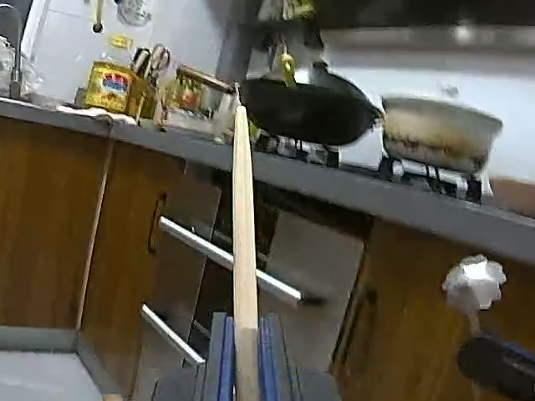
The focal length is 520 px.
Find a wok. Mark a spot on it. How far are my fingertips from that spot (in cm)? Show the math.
Where the fingertips would meet: at (240, 340), depth ≈ 13.1 cm
Wok: at (324, 109), depth ≈ 115.6 cm
Forward = object depth − fingertip depth = 115.6 − 13.1 = 102.5 cm
Right of the fingertips ≈ 19.1 cm
Down from the fingertips ≈ -25.7 cm
Distance = √(forward² + right² + down²) = √(102.5² + 19.1² + (-25.7)²) = 107.4 cm
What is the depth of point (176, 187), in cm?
117.7
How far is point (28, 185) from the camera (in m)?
1.45
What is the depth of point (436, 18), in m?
1.20
